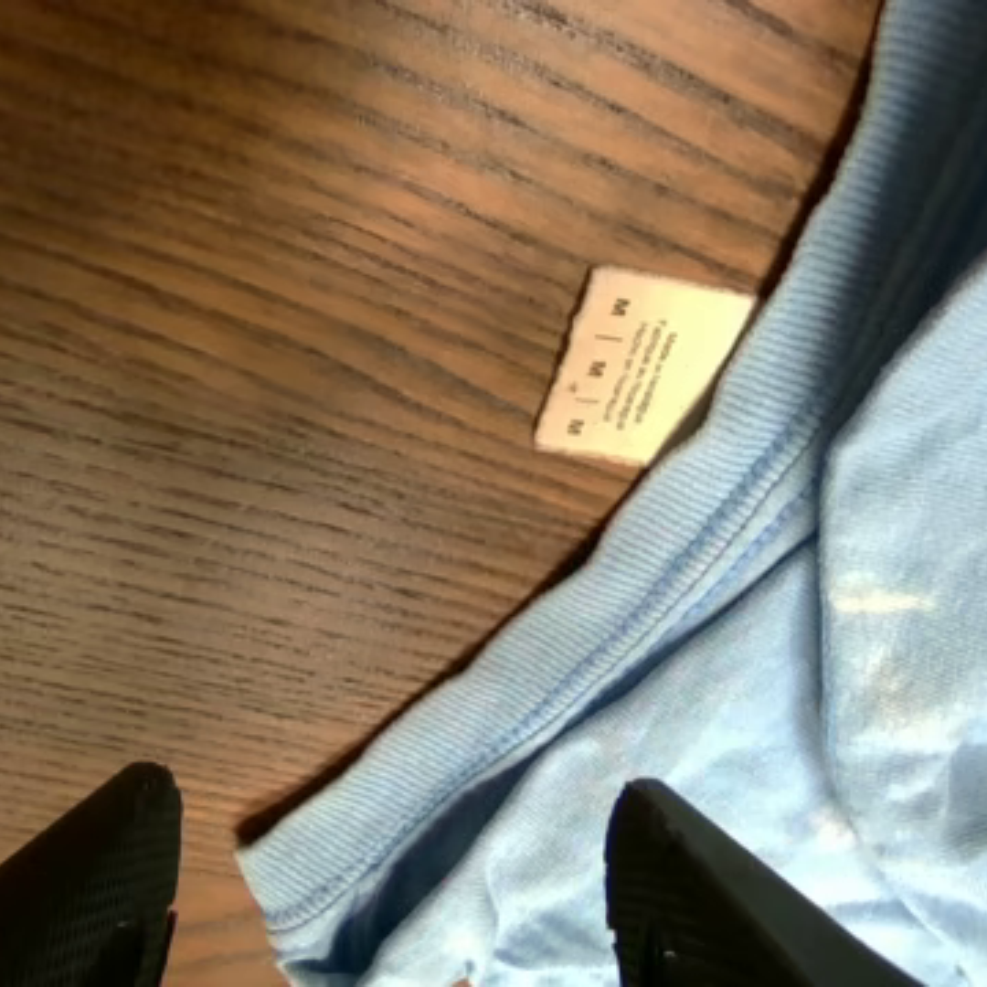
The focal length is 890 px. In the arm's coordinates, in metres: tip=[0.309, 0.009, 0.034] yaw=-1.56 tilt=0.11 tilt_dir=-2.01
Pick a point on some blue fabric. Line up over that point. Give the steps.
Blue fabric: at (906, 629)
Going straight down, the gripper lands at: (364, 579)
Gap right in the picture ≈ 0.091 m
Gap up in the picture ≈ -0.016 m
Picture right, in the arm's axes = (cos(yaw), sin(yaw)) = (cos(-1.56), sin(-1.56)) = (0.011, -1.000)
Picture up, in the arm's axes = (-sin(yaw), cos(yaw)) = (1.000, 0.011)
Move = gap right × picture right + gap up × picture up = 0.091 × (0.011, -1.000) + (-0.016) × (1.000, 0.011) = (-0.015, -0.091) m
New position = tip + move = (0.309, 0.009) + (-0.015, -0.091) = (0.294, -0.082) m
Length of the move = √((-0.015)² + (-0.091)²) = 0.092 m
Already lined up (within 0.02 m)? 0.092 ≥ 0.02, so no
